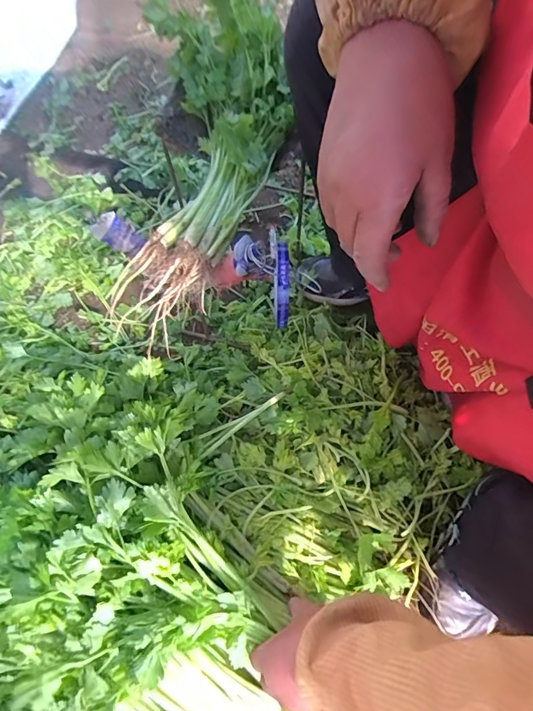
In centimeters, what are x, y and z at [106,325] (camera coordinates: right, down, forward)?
(-28.2, -5.3, 68.9)

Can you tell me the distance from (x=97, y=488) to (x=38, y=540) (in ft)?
0.250

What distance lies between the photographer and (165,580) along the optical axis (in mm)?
426

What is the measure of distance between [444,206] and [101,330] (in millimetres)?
590

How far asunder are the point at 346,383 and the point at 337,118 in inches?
16.08

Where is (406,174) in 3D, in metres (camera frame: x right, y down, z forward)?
(0.086, -0.111, 0.240)

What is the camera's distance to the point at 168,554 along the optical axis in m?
0.433

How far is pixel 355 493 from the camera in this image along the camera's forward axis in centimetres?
57.1

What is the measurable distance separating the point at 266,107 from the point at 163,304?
1.010 ft

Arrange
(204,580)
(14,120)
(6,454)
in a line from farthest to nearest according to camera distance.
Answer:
(14,120) → (6,454) → (204,580)

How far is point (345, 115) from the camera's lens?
25.7cm

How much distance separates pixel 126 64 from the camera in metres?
1.003

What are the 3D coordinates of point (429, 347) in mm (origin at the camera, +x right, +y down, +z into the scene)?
(223, -11, 535)

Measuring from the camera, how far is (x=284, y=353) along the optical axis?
640mm

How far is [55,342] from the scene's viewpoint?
0.672m

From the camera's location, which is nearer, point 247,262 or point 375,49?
point 375,49

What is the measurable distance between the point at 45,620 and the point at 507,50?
0.607 m

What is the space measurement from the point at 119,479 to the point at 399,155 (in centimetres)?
41.7

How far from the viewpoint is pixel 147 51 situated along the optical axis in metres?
1.106

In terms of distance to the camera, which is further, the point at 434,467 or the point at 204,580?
the point at 434,467

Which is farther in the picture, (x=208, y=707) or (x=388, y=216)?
(x=208, y=707)

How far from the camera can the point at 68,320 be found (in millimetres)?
707

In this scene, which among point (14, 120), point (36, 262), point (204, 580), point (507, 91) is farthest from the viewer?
point (14, 120)
